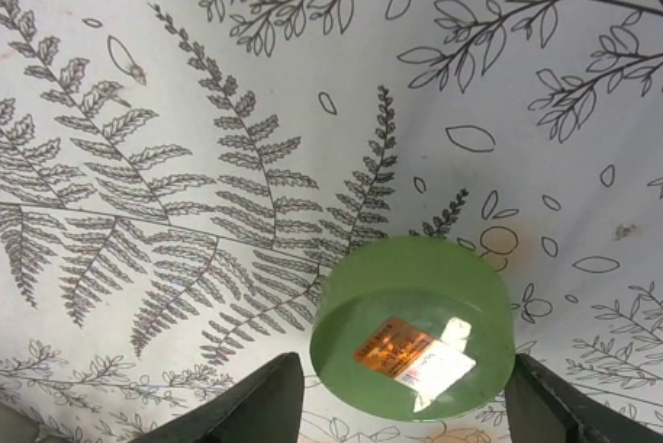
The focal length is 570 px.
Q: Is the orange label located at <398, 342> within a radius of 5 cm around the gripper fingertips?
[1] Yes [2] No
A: [1] Yes
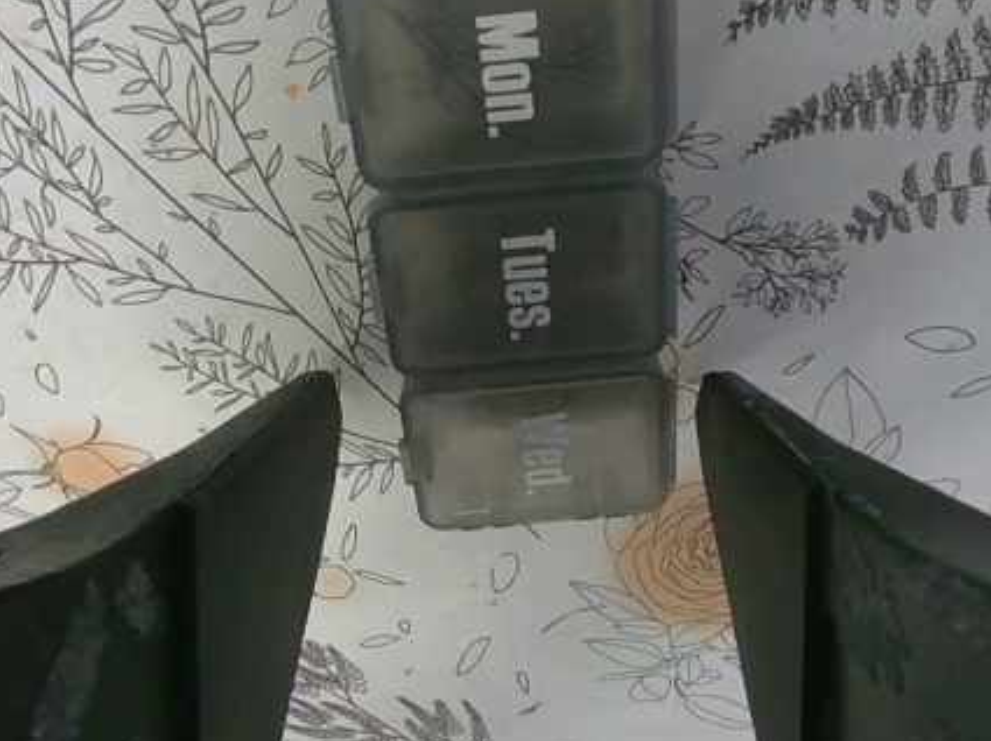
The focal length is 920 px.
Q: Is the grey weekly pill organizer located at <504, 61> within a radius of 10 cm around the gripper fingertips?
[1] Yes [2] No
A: [1] Yes
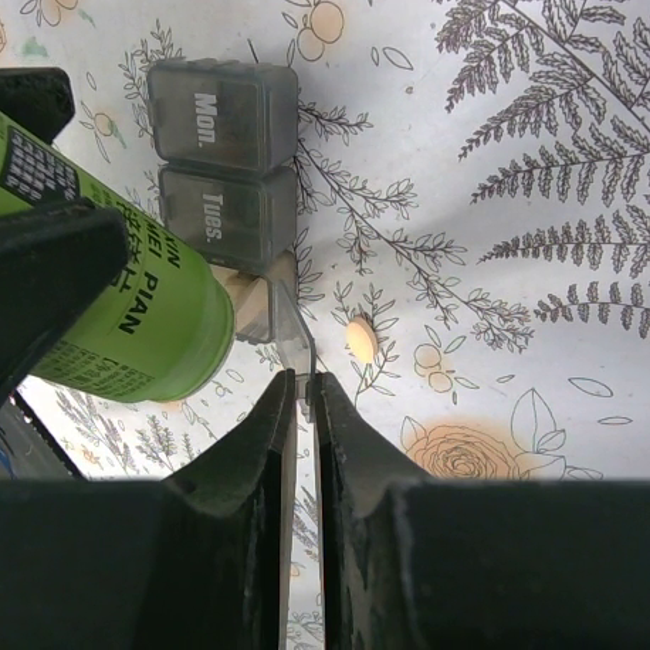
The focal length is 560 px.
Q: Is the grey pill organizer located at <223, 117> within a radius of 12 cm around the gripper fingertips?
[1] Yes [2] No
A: [1] Yes
